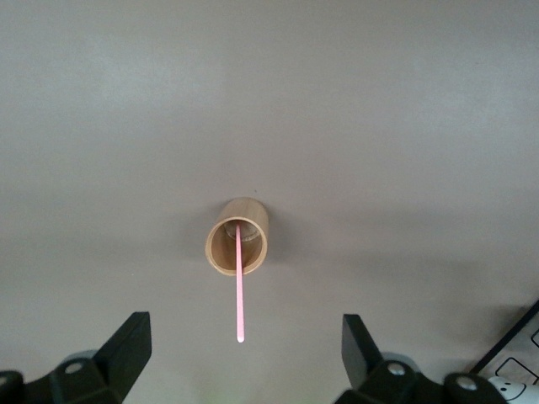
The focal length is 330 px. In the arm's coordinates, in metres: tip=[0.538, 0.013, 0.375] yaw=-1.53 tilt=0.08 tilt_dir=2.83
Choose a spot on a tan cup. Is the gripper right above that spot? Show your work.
Tan cup: at (246, 210)
Where the gripper would land: (268, 197)
Gap right in the image ≈ -0.028 m
Gap up in the image ≈ -0.005 m
Image right, in the arm's axes = (cos(yaw), sin(yaw)) = (cos(-1.53), sin(-1.53)) = (0.041, -0.999)
Image up, in the arm's axes = (-sin(yaw), cos(yaw)) = (0.999, 0.041)
Move = gap right * image right + gap up * image up = -0.028 * (0.041, -0.999) + (-0.005) * (0.999, 0.041) = (-0.006, 0.028) m
New position = tip + move = (0.538, 0.013) + (-0.006, 0.028) = (0.532, 0.041) m
Length of the move = sqrt((-0.006)^2 + 0.028^2) = 0.029 m
Lined up (within 0.02 m)? 0.029 >= 0.02, so no
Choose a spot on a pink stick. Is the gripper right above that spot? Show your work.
Pink stick: at (238, 236)
Where the gripper would land: (268, 197)
Gap right in the image ≈ -0.041 m
Gap up in the image ≈ -0.044 m
Image right, in the arm's axes = (cos(yaw), sin(yaw)) = (cos(-1.53), sin(-1.53)) = (0.041, -0.999)
Image up, in the arm's axes = (-sin(yaw), cos(yaw)) = (0.999, 0.041)
Move = gap right * image right + gap up * image up = -0.041 * (0.041, -0.999) + (-0.044) * (0.999, 0.041) = (-0.046, 0.039) m
New position = tip + move = (0.538, 0.013) + (-0.046, 0.039) = (0.492, 0.052) m
Length of the move = sqrt((-0.046)^2 + 0.039^2) = 0.060 m
Lined up (within 0.02 m)? 0.060 >= 0.02, so no
